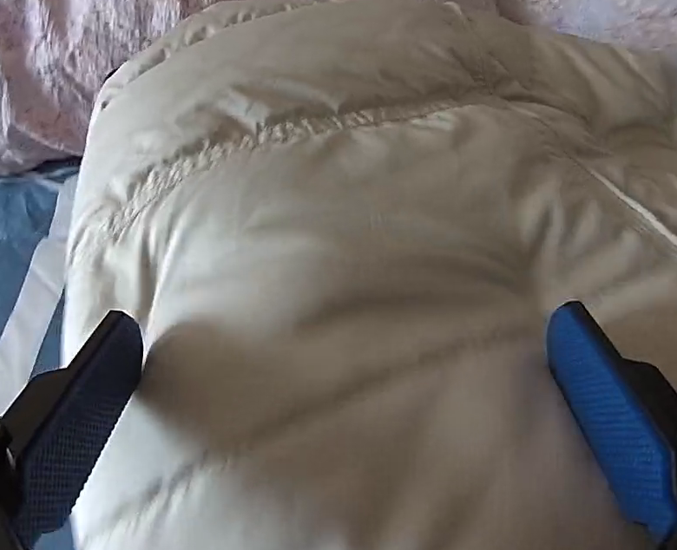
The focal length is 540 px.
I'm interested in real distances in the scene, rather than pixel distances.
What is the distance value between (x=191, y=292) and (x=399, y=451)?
59 millimetres

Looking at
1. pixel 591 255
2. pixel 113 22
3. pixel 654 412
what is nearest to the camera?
pixel 654 412

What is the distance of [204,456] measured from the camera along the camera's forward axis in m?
0.100

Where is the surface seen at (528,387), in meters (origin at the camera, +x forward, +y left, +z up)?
(0.109, -0.040, -0.026)

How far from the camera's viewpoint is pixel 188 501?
95 millimetres

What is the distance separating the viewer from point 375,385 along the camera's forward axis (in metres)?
0.108

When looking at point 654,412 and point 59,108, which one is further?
point 59,108

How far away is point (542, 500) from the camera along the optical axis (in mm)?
90

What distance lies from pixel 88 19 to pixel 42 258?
0.482 ft

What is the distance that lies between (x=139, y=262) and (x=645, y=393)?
11.8 centimetres

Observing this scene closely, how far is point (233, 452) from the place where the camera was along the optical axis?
10.0cm

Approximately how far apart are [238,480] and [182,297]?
0.152 ft

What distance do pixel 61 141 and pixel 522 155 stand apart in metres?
0.296

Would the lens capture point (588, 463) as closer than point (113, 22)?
Yes

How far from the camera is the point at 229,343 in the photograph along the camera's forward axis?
0.113 metres

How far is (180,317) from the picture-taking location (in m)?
0.120

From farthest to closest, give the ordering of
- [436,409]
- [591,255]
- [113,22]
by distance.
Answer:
1. [113,22]
2. [591,255]
3. [436,409]

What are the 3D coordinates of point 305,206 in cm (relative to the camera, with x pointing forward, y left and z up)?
(13.0, 0.8, 1.7)

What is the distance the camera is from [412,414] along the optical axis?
0.345 ft

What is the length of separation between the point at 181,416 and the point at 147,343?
0.023 meters

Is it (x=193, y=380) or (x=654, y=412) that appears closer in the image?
(x=654, y=412)

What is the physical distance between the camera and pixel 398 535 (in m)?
0.088

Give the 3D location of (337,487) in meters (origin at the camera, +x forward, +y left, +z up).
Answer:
(0.094, 0.000, -0.040)
